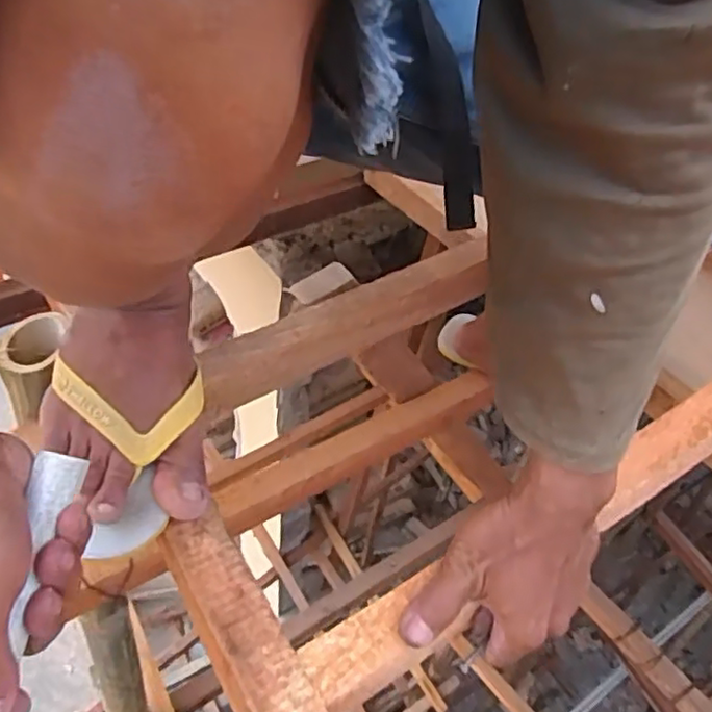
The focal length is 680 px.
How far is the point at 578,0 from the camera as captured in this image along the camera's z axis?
26.1 cm

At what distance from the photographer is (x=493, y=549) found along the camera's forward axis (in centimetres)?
40.1

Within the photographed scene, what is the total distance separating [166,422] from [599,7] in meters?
0.333

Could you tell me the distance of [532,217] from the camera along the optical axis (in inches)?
12.65

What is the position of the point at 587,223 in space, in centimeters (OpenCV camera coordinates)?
(10.7, -6.1, 31.1)

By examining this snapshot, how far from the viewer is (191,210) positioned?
0.166m

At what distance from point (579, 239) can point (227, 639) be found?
0.286 metres

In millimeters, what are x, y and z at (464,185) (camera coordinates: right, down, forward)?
(84, -132, 523)

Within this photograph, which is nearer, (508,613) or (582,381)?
(582,381)

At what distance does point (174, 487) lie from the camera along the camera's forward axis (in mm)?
426

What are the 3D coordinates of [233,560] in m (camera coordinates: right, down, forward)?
(-0.076, 0.126, 0.420)

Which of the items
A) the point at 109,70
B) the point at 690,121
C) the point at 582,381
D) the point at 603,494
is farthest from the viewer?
the point at 603,494

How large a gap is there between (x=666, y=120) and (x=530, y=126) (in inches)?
2.15

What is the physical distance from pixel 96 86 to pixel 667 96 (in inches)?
9.00

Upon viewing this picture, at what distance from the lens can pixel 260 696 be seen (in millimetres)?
367

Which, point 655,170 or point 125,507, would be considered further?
point 125,507

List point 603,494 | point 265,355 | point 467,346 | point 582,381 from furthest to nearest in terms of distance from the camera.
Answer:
point 467,346 → point 265,355 → point 603,494 → point 582,381

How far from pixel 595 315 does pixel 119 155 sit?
0.826 ft

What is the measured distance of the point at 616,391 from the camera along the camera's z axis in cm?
34.9

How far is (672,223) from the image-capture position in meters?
0.300

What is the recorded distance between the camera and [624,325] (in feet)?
1.080

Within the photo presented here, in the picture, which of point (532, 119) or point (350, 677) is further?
point (350, 677)

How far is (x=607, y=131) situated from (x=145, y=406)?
31.6cm
